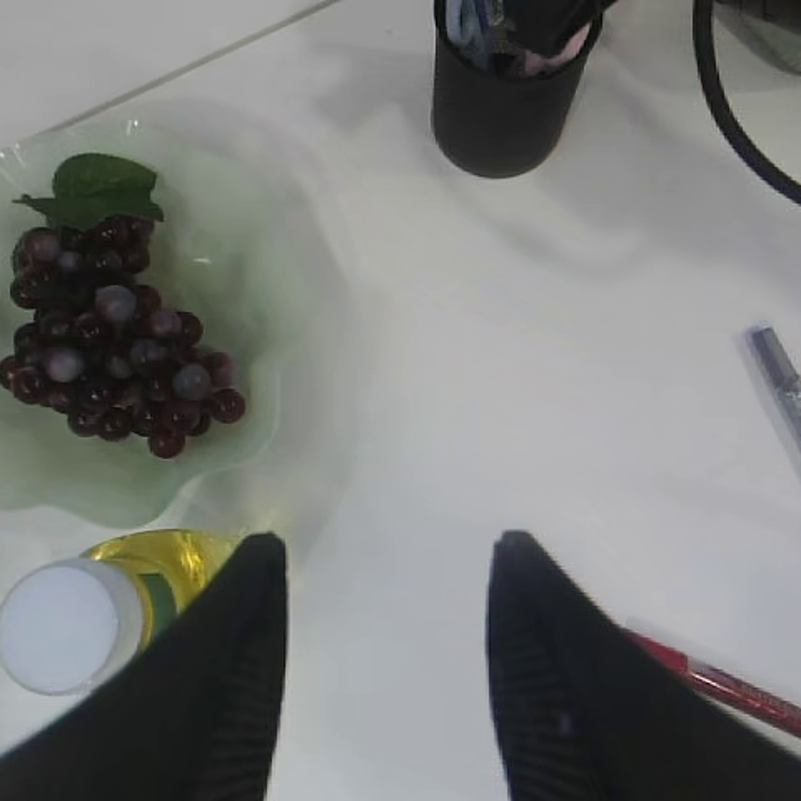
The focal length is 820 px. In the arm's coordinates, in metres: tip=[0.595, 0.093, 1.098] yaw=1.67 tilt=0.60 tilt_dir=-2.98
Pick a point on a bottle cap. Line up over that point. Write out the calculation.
Bottle cap: pixel (69, 621)
Spot straight below the gripper: (405, 570)
Gap right in the picture ≈ -0.100 m
Gap up in the picture ≈ -0.014 m
Picture right, in the arm's axes = (cos(yaw), sin(yaw)) = (cos(1.67), sin(1.67)) = (-0.099, 0.995)
Picture up, in the arm's axes = (-sin(yaw), cos(yaw)) = (-0.995, -0.099)
Move = gap right * picture right + gap up * picture up = -0.100 * (-0.099, 0.995) + (-0.014) * (-0.995, -0.099) = (0.024, -0.098) m
New position = tip + move = (0.595, 0.093) + (0.024, -0.098) = (0.619, -0.005) m
Length of the move = sqrt(0.024^2 + (-0.098)^2) = 0.101 m
Lined up to begin with (within 0.02 m)? 0.101 >= 0.02, so no
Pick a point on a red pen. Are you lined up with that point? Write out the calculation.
Red pen: pixel (715, 685)
Spot straight below the gripper: (405, 570)
Gap right in the picture ≈ 0.157 m
Gap up in the picture ≈ -0.055 m
Picture right, in the arm's axes = (cos(yaw), sin(yaw)) = (cos(1.67), sin(1.67)) = (-0.099, 0.995)
Picture up, in the arm's axes = (-sin(yaw), cos(yaw)) = (-0.995, -0.099)
Move = gap right * picture right + gap up * picture up = 0.157 * (-0.099, 0.995) + (-0.055) * (-0.995, -0.099) = (0.039, 0.162) m
New position = tip + move = (0.595, 0.093) + (0.039, 0.162) = (0.634, 0.255) m
Length of the move = sqrt(0.039^2 + 0.162^2) = 0.167 m
Lined up (within 0.02 m)? 0.167 >= 0.02, so no
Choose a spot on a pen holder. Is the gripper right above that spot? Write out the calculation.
Pen holder: pixel (496, 124)
Spot straight below the gripper: (405, 570)
Gap right in the picture ≈ 0.049 m
Gap up in the picture ≈ 0.233 m
Picture right, in the arm's axes = (cos(yaw), sin(yaw)) = (cos(1.67), sin(1.67)) = (-0.099, 0.995)
Picture up, in the arm's axes = (-sin(yaw), cos(yaw)) = (-0.995, -0.099)
Move = gap right * picture right + gap up * picture up = 0.049 * (-0.099, 0.995) + 0.233 * (-0.995, -0.099) = (-0.237, 0.026) m
New position = tip + move = (0.595, 0.093) + (-0.237, 0.026) = (0.358, 0.119) m
Length of the move = sqrt((-0.237)^2 + 0.026^2) = 0.238 m
Lined up (within 0.02 m)? 0.238 >= 0.02, so no
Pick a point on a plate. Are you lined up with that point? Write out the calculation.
Plate: pixel (229, 262)
Spot straight below the gripper: (405, 570)
Gap right in the picture ≈ -0.103 m
Gap up in the picture ≈ 0.174 m
Picture right, in the arm's axes = (cos(yaw), sin(yaw)) = (cos(1.67), sin(1.67)) = (-0.099, 0.995)
Picture up, in the arm's axes = (-sin(yaw), cos(yaw)) = (-0.995, -0.099)
Move = gap right * picture right + gap up * picture up = -0.103 * (-0.099, 0.995) + 0.174 * (-0.995, -0.099) = (-0.163, -0.120) m
New position = tip + move = (0.595, 0.093) + (-0.163, -0.120) = (0.432, -0.027) m
Length of the move = sqrt((-0.163)^2 + (-0.120)^2) = 0.202 m
Lined up (within 0.02 m)? 0.202 >= 0.02, so no
